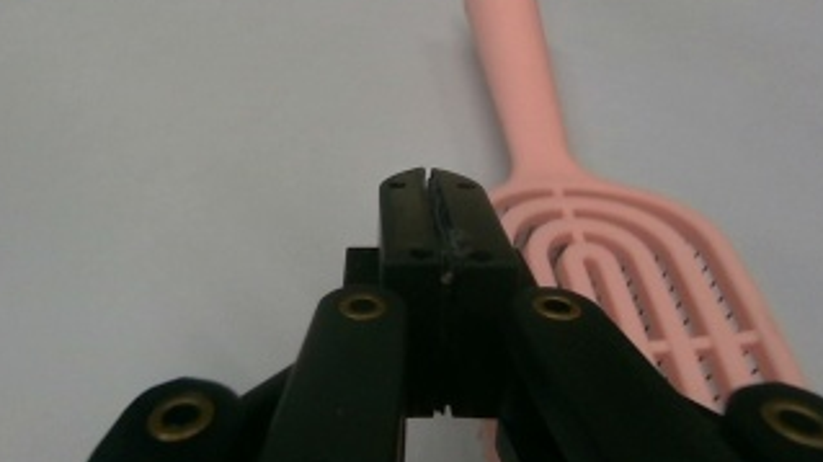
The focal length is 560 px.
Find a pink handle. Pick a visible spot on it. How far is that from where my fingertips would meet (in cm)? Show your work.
Where the fingertips would meet: pixel (414, 230), depth ≈ 11.2 cm
Pink handle: pixel (501, 3), depth ≈ 22.4 cm
Ahead = object depth - fingertip depth = 22.4 - 11.2 = 11.2 cm
Right of the fingertips ≈ 4.4 cm
Down from the fingertips ≈ -8.2 cm
Straight-line distance = √(ahead² + right² + down²) = √(11.2² + 4.4² + (-8.2)²) = 14.6 cm
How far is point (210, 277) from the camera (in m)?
0.18
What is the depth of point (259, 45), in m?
0.26
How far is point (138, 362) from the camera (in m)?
0.16
